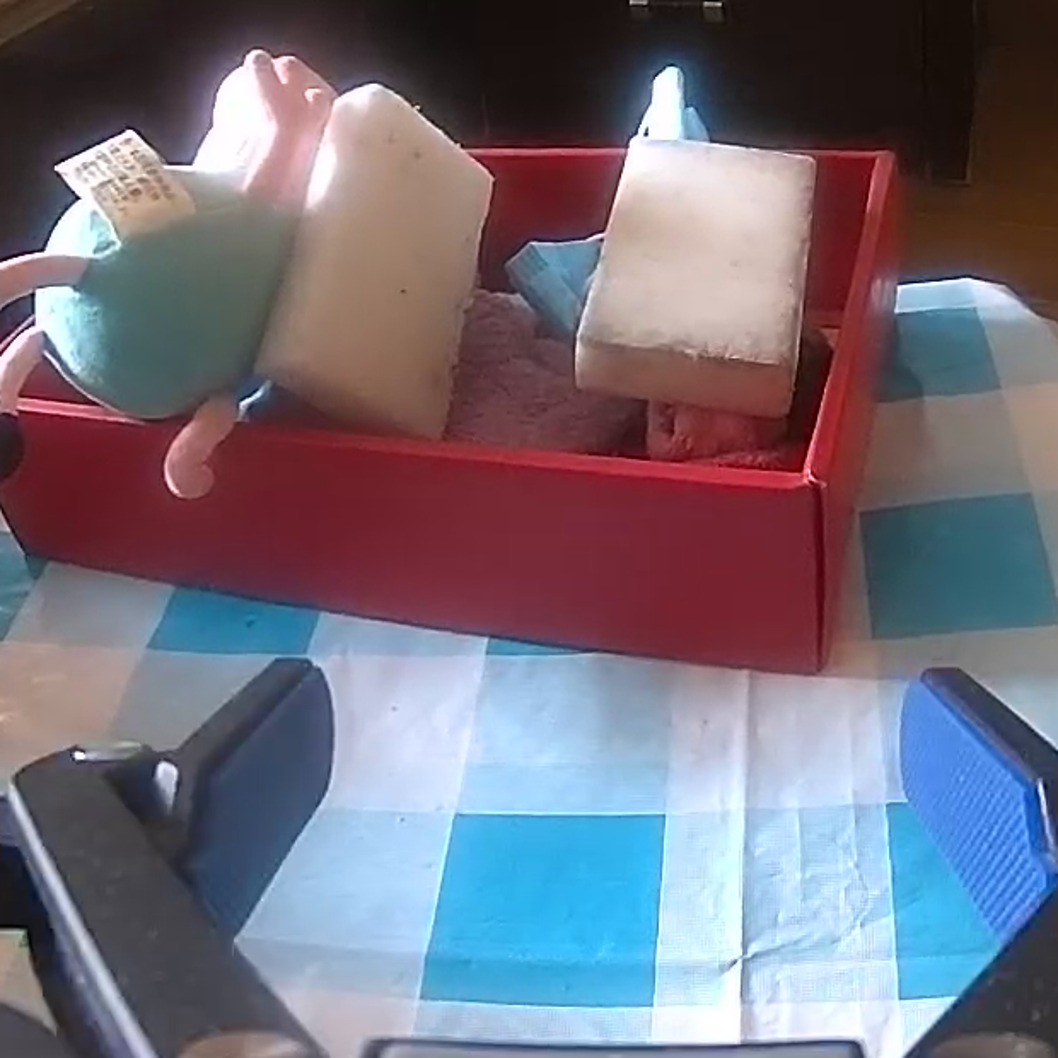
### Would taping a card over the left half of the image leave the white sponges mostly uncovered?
yes

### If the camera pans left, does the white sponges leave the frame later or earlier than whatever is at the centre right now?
earlier

